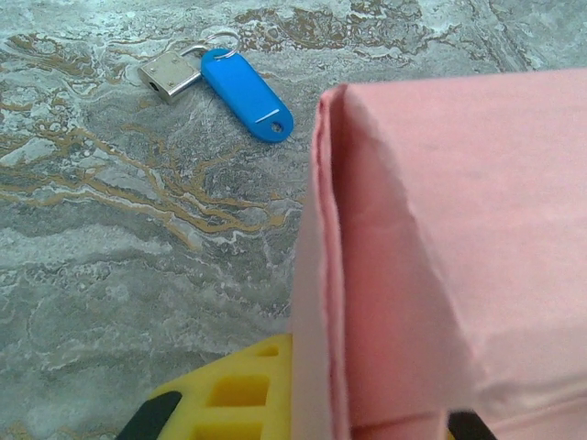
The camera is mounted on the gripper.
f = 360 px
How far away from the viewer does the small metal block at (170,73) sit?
142 millimetres.
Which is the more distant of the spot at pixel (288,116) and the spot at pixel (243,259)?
The spot at pixel (288,116).
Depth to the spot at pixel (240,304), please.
125 millimetres.
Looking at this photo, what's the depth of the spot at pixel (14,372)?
100 millimetres.
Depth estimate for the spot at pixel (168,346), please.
114 millimetres.
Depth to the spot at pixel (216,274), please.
126 millimetres.
